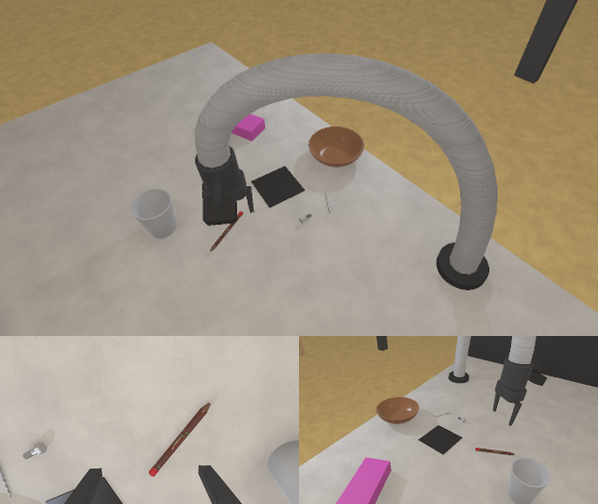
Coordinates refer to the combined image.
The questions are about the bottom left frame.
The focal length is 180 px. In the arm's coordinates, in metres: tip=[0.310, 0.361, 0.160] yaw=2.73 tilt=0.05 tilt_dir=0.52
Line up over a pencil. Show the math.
Pencil: pixel (180, 439)
Spot straight below the gripper: (151, 419)
Error right in the image ≈ 0.031 m
Error up in the image ≈ -0.020 m
Image right, in the arm's axes = (cos(yaw), sin(yaw)) = (cos(2.73), sin(2.73)) = (-0.916, 0.400)
Image up, in the arm's axes = (-sin(yaw), cos(yaw)) = (-0.400, -0.916)
Move = error right × image right + error up × image up = 0.031 × (-0.916, 0.400) + (-0.020) × (-0.400, -0.916) = (-0.020, 0.031) m
Target = tip + move = (0.310, 0.361) + (-0.020, 0.031) = (0.290, 0.392) m
Distance to move = √((-0.020)² + 0.031²) = 0.037 m
Lined up already (within 0.02 m)? 0.037 ≥ 0.02, so no
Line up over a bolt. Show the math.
Bolt: pixel (37, 449)
Spot straight below the gripper: (151, 419)
Error right in the image ≈ -0.128 m
Error up in the image ≈ -0.030 m
Image right, in the arm's axes = (cos(yaw), sin(yaw)) = (cos(2.73), sin(2.73)) = (-0.916, 0.400)
Image up, in the arm's axes = (-sin(yaw), cos(yaw)) = (-0.400, -0.916)
Move = error right × image right + error up × image up = -0.128 × (-0.916, 0.400) + (-0.030) × (-0.400, -0.916) = (0.129, -0.024) m
Target = tip + move = (0.310, 0.361) + (0.129, -0.024) = (0.439, 0.337) m
Distance to move = √(0.129² + (-0.024)²) = 0.131 m
Lined up already (within 0.02 m)? 0.131 ≥ 0.02, so no
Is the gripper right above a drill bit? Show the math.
Drill bit: pixel (4, 482)
Spot straight below the gripper: (151, 419)
Error right in the image ≈ -0.189 m
Error up in the image ≈ -0.081 m
Image right, in the arm's axes = (cos(yaw), sin(yaw)) = (cos(2.73), sin(2.73)) = (-0.916, 0.400)
Image up, in the arm's axes = (-sin(yaw), cos(yaw)) = (-0.400, -0.916)
Move = error right × image right + error up × image up = -0.189 × (-0.916, 0.400) + (-0.081) × (-0.400, -0.916) = (0.206, -0.001) m
Target = tip + move = (0.310, 0.361) + (0.206, -0.001) = (0.516, 0.360) m
Distance to move = √(0.206² + (-0.001)²) = 0.206 m
Lined up (within 0.02 m)? 0.206 ≥ 0.02, so no
